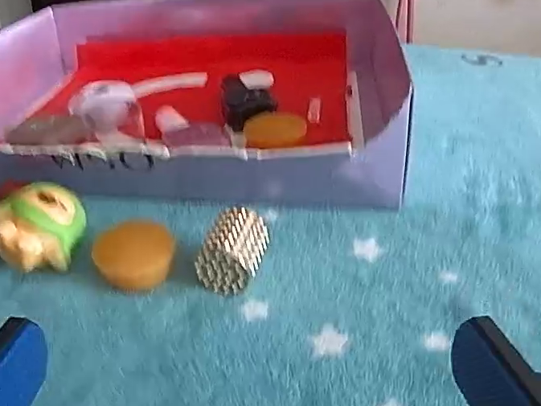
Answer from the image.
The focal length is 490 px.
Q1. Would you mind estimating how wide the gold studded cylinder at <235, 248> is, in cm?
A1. The real width of the gold studded cylinder at <235, 248> is roughly 2.4 cm.

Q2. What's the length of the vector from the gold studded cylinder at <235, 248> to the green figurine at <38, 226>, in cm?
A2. The gold studded cylinder at <235, 248> and the green figurine at <38, 226> sit about 8.9 cm from each other.

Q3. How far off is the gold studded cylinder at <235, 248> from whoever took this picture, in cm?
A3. The gold studded cylinder at <235, 248> sits 19.4 cm from the camera.

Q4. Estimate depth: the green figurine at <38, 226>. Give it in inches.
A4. In camera coordinates, the green figurine at <38, 226> has a depth of 8.1 in.

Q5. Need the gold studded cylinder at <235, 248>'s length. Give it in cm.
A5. A ruler laid along the gold studded cylinder at <235, 248> would read about 3.8 cm.

